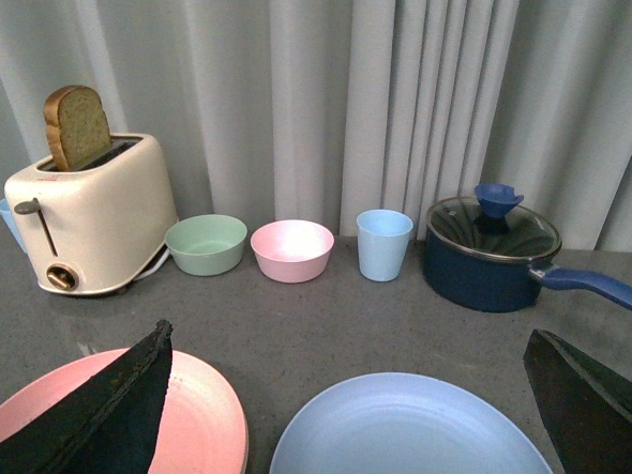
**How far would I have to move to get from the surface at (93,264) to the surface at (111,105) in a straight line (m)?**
0.27 m

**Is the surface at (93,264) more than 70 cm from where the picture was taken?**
no

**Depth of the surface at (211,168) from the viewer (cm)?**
68 cm

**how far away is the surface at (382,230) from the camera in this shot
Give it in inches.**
25 in

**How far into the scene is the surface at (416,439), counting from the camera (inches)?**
15 in

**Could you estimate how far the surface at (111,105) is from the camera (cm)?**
64 cm

